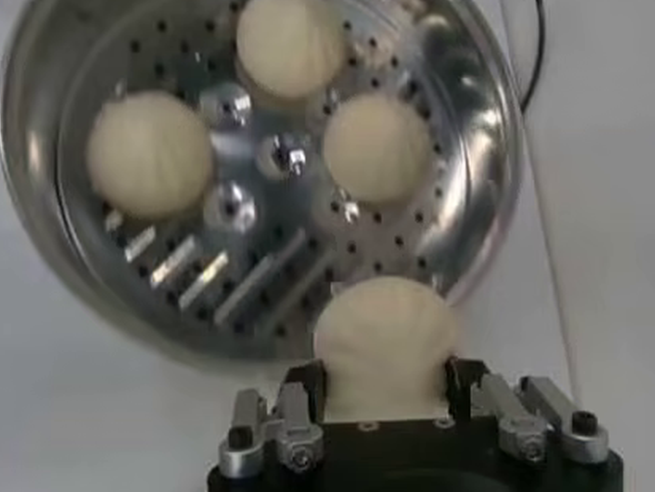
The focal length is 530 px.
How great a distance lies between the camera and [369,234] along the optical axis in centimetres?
38.0

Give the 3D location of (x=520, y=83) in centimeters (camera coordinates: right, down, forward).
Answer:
(22.4, -18.7, 59.3)

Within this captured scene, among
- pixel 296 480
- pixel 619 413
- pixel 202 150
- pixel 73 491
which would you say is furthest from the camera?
pixel 619 413

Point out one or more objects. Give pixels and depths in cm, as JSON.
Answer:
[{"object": "steamer", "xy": [54, 45], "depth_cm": 31.5}]

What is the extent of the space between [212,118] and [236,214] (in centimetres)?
7.0

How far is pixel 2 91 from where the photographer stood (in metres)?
0.28

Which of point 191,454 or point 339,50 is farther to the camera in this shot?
point 191,454

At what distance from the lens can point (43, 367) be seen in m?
0.46

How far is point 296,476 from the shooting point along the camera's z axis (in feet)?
0.47

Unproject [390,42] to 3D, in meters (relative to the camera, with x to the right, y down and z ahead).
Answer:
(0.048, -0.154, 0.396)

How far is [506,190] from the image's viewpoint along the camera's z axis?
0.33 m

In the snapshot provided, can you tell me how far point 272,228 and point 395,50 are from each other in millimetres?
164

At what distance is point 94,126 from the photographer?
333 mm

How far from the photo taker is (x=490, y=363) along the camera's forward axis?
1.752ft

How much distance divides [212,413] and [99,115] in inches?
10.59

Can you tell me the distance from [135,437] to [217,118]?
0.28 m

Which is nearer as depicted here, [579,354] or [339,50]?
[339,50]

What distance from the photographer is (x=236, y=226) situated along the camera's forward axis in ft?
1.20
